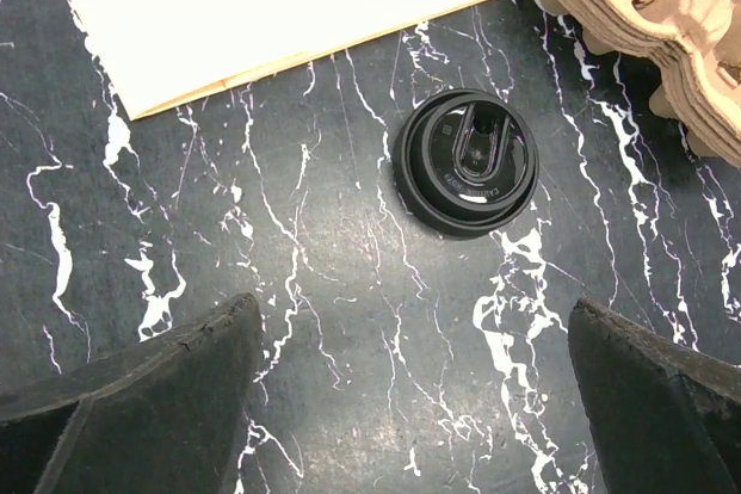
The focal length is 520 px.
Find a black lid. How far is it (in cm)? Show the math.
Pixel: (463, 158)
Opposite edges: (432, 96), (497, 227)
Size in the image = √((497 − 432)² + (227 − 96)²) = 146 px
True size ≈ 8.7 cm
Distance = focal length × true size ÷ size in the image = 520 × 8.7 ÷ 146 = 31.0 cm
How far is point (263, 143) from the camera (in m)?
0.30
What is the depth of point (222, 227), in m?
0.29
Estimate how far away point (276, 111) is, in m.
0.30
